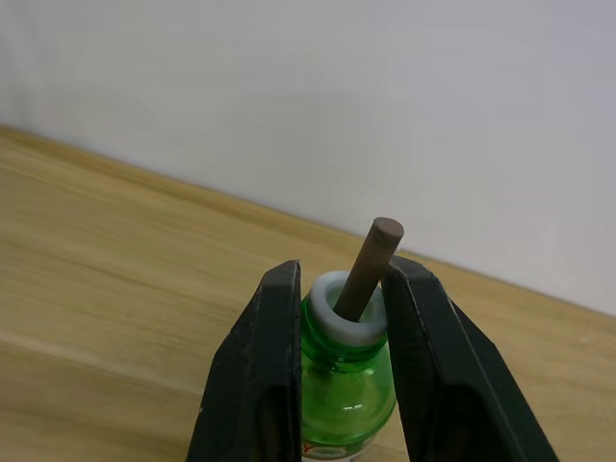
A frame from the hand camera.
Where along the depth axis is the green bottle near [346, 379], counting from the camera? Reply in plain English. The green bottle near [346, 379] sits 3.8 in from the camera.
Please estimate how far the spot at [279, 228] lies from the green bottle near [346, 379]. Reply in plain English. The spot at [279, 228] and the green bottle near [346, 379] are 4.8 in apart.
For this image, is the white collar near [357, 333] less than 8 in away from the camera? Yes.
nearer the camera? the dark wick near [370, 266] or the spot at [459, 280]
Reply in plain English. In the comparison between the dark wick near [370, 266] and the spot at [459, 280], the closer to the camera is the dark wick near [370, 266].
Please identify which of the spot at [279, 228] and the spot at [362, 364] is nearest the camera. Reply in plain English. Between the spot at [279, 228] and the spot at [362, 364], the one more in the foreground is the spot at [362, 364].
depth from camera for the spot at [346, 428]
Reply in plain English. Looking through the camera, the spot at [346, 428] is about 3.8 in away.
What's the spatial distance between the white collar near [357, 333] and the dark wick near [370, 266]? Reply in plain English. A string stretched from the white collar near [357, 333] to the dark wick near [370, 266] would measure 0.7 in.
